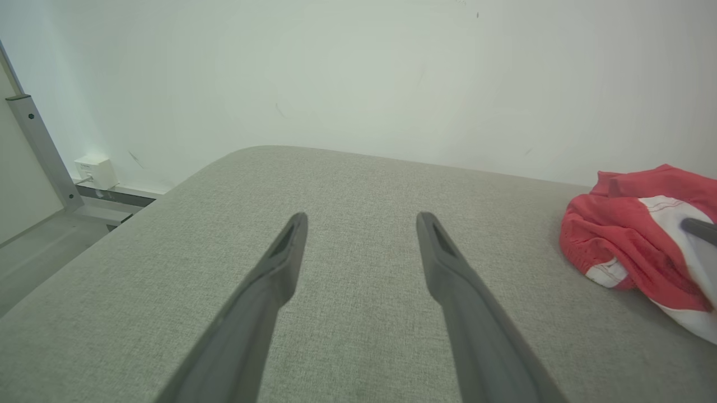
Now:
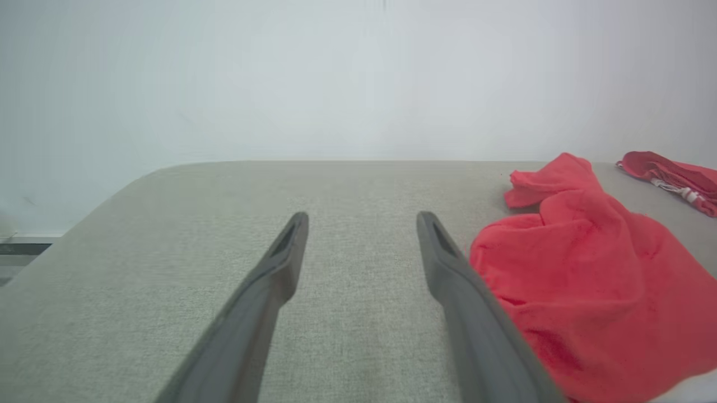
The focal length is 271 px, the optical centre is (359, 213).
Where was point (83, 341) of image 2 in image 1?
[197, 273]
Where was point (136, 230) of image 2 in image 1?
[236, 194]
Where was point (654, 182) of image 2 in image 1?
out of view
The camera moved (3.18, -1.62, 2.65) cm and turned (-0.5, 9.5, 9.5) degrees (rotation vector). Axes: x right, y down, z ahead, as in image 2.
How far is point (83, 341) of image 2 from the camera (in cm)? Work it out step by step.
Match in image 1: (197, 273)
Lens distortion: too large to triangulate
Estimated depth ≈ 18.5 cm
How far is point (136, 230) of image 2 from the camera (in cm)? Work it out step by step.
Match in image 1: (236, 194)
Lens distortion: too large to triangulate
Estimated depth ≈ 29.2 cm
